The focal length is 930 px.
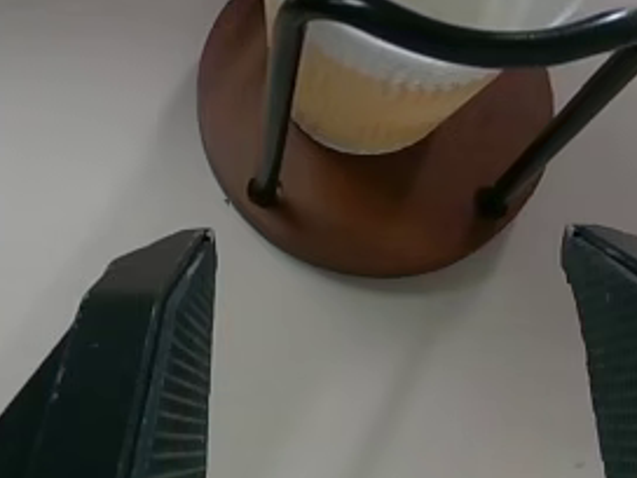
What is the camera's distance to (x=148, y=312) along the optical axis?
3.03 inches

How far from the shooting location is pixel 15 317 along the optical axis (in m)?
0.248

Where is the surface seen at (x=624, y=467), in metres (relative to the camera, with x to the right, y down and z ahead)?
(0.029, 0.021, 0.090)

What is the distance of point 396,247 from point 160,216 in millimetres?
67

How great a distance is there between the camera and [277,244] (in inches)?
9.86

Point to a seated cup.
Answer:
(427,3)

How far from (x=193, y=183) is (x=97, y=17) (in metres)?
0.061

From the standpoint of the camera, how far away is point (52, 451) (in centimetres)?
6.7

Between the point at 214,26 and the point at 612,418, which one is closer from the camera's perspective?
the point at 612,418

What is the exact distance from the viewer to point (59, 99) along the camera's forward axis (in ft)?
0.872

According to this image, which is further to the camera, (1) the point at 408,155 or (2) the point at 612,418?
(1) the point at 408,155

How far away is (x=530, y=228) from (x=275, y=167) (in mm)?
82

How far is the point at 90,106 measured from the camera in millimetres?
266

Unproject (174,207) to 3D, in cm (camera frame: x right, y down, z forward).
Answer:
(-4.1, -0.9, 26.2)

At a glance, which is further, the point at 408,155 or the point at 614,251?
the point at 408,155

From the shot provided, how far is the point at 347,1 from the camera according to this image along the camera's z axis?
0.142 meters

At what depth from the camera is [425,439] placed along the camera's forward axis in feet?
0.825

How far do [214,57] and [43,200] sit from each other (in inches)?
2.48
